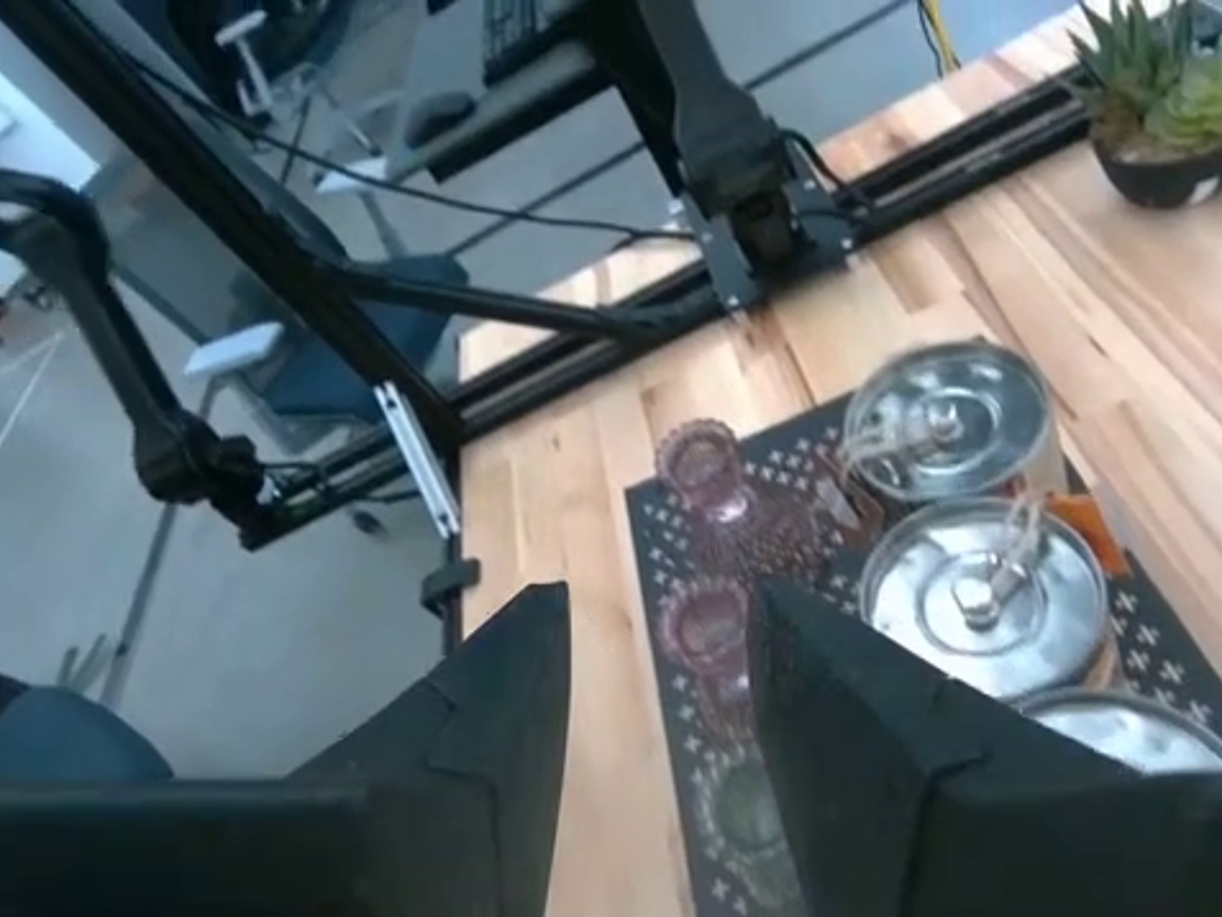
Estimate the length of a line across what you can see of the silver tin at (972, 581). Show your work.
Real span ≈ 7.7 cm
Opposite edges: (886, 538), (1103, 647)
Span in pixels = √((1103 - 886)² + (647 - 538)²) = 243 px
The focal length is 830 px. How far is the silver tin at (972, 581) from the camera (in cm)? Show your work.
Distance from the camera = focal length · real span / span in pixels = 830 · 7.7 / 243 = 26.3 cm
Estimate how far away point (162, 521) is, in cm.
292.1
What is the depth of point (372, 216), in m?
2.698
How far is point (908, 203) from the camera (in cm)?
71.9
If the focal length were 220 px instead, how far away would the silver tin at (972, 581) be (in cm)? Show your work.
Distance from the camera = focal length · real span / span in pixels = 220 · 7.7 / 243 = 7.0 cm
